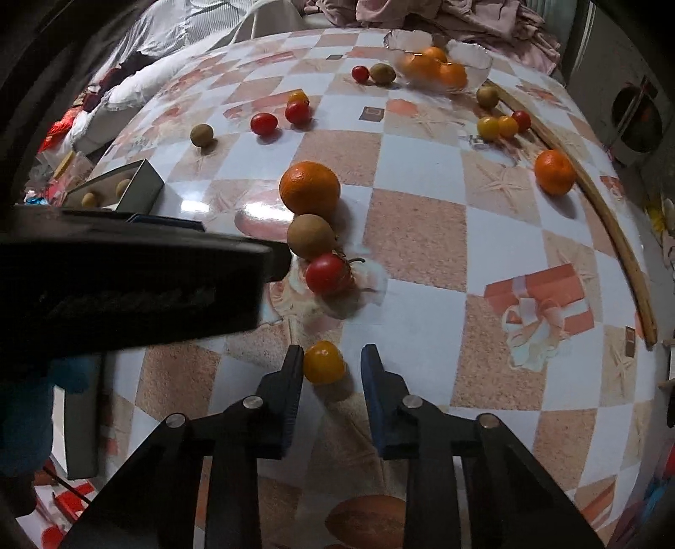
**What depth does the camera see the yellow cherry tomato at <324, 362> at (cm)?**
11.7 cm

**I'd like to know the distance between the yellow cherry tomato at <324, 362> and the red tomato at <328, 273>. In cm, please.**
4.3 cm

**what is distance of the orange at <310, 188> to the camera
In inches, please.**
5.3 in

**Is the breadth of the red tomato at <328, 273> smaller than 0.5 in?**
No

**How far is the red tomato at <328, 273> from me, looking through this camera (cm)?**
12.7 cm

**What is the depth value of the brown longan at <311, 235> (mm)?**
134 mm

